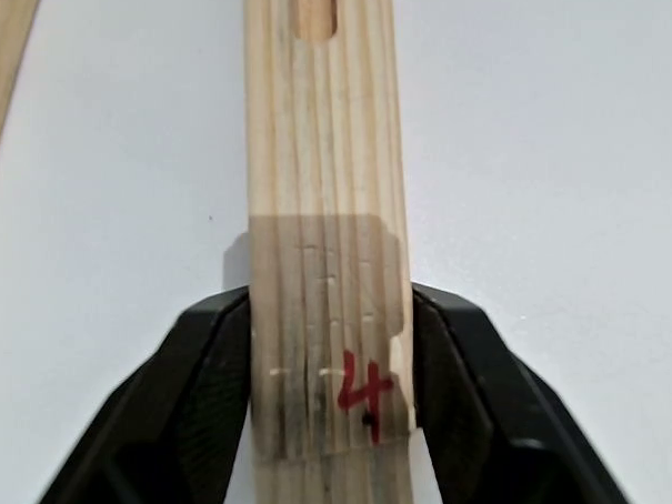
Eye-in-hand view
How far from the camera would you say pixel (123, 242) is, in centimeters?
About 10.6 cm from the camera.

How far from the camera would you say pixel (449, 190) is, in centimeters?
About 11.4 cm from the camera.

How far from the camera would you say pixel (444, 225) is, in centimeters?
About 11.3 cm from the camera.

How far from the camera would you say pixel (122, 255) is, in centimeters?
About 10.5 cm from the camera.

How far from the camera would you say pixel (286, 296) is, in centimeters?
About 8.2 cm from the camera.

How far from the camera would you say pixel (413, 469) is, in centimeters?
About 8.5 cm from the camera.

